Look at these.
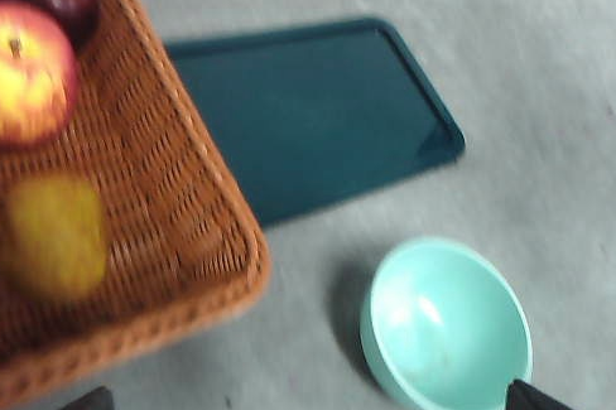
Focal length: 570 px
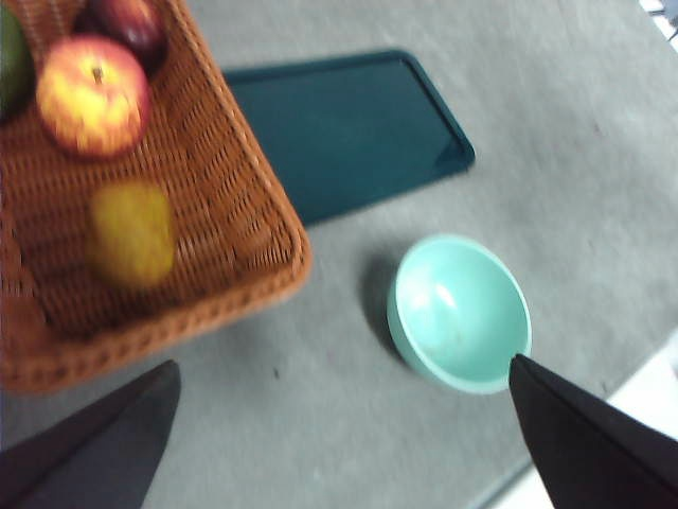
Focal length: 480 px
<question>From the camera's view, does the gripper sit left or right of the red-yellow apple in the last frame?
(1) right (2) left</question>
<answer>1</answer>
